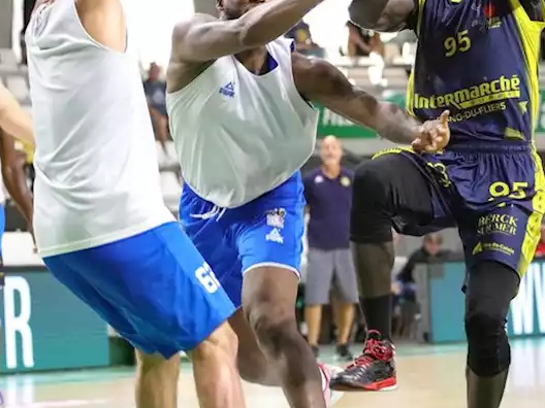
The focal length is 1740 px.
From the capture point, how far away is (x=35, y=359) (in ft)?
54.4

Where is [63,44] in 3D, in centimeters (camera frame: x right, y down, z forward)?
(-68, -52, 569)

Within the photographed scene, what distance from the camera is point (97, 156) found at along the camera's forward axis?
5624 millimetres

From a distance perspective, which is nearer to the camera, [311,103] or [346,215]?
[311,103]

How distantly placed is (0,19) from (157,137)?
17.4ft

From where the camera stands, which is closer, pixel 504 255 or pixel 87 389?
pixel 504 255

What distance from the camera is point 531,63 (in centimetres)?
671

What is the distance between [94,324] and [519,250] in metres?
11.1

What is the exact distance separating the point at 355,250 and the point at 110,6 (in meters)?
1.67

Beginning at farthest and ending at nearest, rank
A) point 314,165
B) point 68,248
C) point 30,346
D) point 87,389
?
1. point 314,165
2. point 30,346
3. point 87,389
4. point 68,248

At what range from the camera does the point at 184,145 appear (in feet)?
21.9

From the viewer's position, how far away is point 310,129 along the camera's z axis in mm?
6517

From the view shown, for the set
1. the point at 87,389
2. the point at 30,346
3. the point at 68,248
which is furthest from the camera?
the point at 30,346

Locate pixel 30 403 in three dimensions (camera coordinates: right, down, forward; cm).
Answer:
(-173, 143, 1262)

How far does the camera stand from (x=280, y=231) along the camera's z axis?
21.0 ft

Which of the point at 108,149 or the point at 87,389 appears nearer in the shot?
the point at 108,149

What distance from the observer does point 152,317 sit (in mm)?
5620

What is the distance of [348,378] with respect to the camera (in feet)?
21.4

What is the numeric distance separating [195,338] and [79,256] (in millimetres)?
457

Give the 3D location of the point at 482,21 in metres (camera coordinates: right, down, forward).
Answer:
(0.80, -0.70, 6.61)

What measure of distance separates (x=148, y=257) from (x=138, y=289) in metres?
0.11

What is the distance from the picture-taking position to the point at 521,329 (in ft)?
65.8

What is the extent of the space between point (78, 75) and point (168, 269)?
2.31 feet
